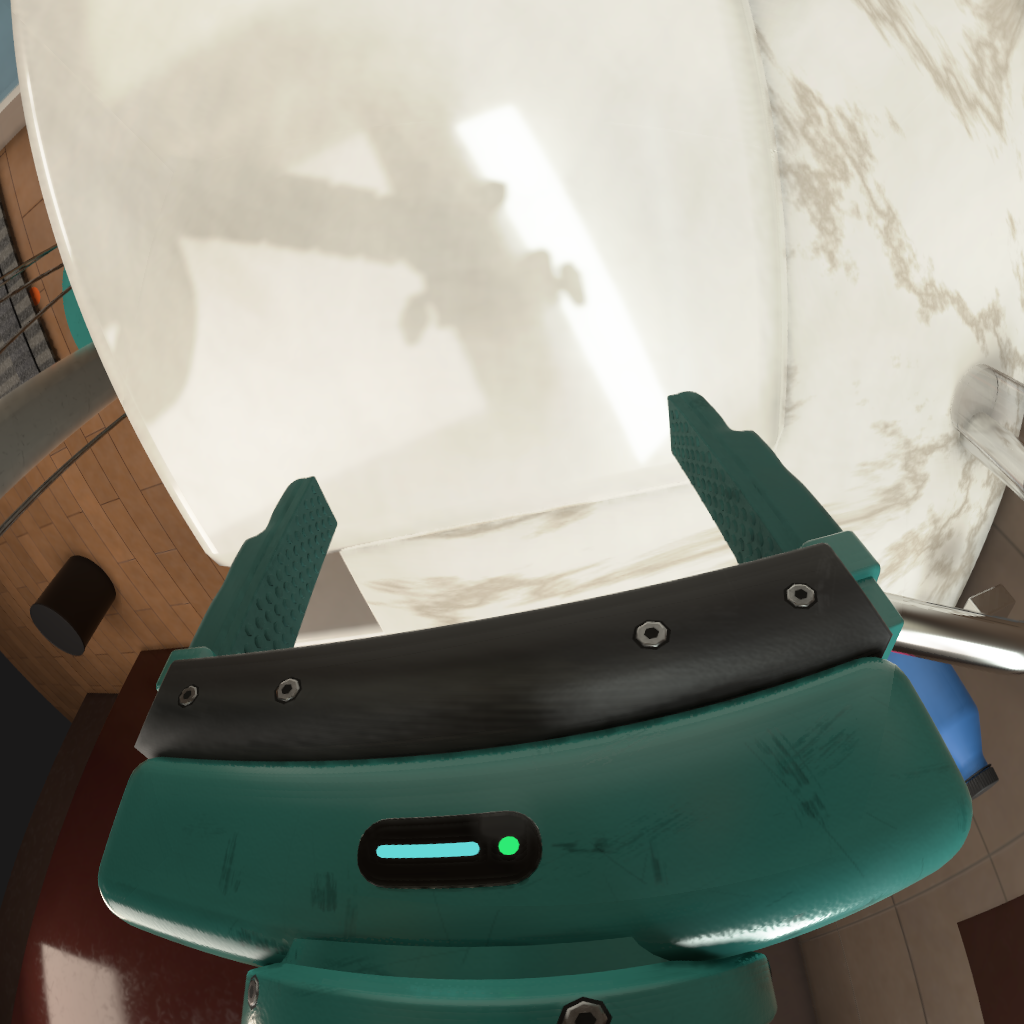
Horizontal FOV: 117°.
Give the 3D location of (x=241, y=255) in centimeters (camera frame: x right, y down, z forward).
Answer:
(-13.2, -12.5, 19.8)

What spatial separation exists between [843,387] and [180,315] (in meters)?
0.395

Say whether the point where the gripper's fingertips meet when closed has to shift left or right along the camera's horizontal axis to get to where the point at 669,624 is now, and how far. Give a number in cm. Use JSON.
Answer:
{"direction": "right", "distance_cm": 2.6}

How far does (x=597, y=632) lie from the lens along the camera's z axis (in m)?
0.061

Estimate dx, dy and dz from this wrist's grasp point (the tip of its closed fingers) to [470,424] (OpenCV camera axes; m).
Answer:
(-0.015, -0.030, 0.107)

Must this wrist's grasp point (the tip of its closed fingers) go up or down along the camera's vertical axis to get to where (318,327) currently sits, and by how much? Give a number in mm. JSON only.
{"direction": "up", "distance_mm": 76}

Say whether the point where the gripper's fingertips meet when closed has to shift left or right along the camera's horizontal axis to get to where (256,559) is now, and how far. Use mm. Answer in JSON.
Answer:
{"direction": "left", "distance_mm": 59}

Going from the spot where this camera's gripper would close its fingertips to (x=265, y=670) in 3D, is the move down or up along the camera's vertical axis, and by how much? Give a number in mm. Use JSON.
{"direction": "down", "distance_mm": 40}

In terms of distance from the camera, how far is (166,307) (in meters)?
0.207

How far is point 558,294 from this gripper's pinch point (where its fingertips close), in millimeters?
115

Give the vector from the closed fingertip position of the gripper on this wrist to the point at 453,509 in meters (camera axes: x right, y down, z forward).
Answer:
(-0.028, 0.014, 0.139)

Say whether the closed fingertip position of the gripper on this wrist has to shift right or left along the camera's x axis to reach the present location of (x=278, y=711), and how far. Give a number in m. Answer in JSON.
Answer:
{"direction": "left", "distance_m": 0.026}

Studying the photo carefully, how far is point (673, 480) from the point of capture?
289mm

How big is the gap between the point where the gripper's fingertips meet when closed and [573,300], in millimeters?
116

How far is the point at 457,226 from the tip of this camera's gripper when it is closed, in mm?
124

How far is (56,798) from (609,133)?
3.156m

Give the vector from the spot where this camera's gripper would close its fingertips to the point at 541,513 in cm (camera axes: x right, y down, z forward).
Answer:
(2.5, 1.6, 16.7)

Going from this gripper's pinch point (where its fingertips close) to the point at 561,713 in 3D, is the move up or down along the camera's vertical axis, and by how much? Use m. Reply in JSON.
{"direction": "down", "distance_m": 0.038}

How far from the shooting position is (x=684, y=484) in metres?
0.306

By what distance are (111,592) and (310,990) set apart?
88.81 inches
